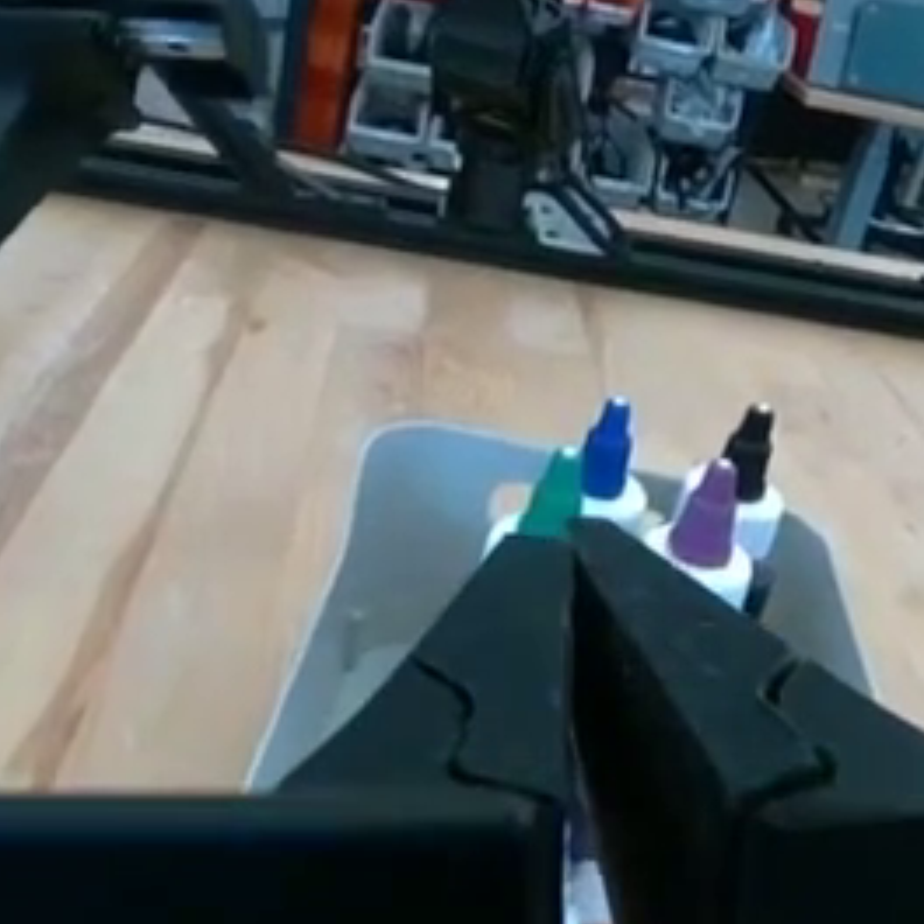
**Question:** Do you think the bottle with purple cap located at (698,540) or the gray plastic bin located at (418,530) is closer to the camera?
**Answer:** The bottle with purple cap

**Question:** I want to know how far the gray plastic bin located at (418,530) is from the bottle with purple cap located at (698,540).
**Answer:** 10.1 centimeters

